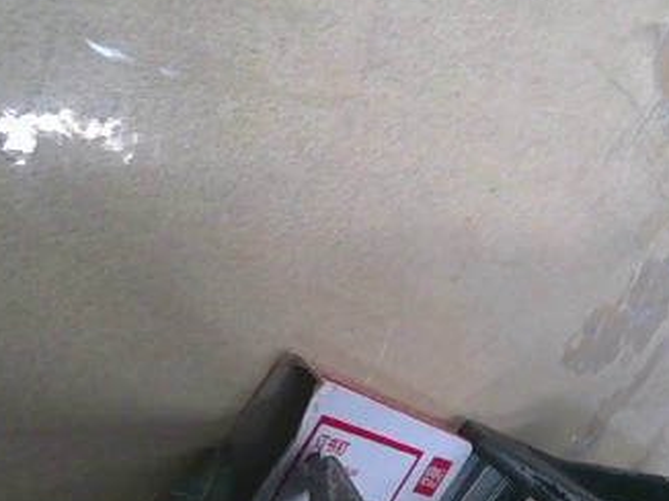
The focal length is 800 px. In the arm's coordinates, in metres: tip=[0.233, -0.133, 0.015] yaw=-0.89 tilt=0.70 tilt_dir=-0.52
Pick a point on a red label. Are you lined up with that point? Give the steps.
Red label: pixel (436, 473)
Spot straight below the gripper: (261, 458)
Offset right in the image ≈ 0.048 m
Offset up in the image ≈ -0.030 m
Image right, in the arm's axes = (cos(yaw), sin(yaw)) = (cos(-0.89), sin(-0.89)) = (0.629, -0.777)
Image up, in the arm's axes = (-sin(yaw), cos(yaw)) = (0.777, 0.629)
Move = offset right × image right + offset up × image up = 0.048 × (0.629, -0.777) + (-0.030) × (0.777, 0.629) = (0.007, -0.056) m
New position = tip + move = (0.233, -0.133) + (0.007, -0.056) = (0.240, -0.189) m
Distance to move = √(0.007² + (-0.056)²) = 0.056 m
Lined up (within 0.02 m)? 0.056 ≥ 0.02, so no
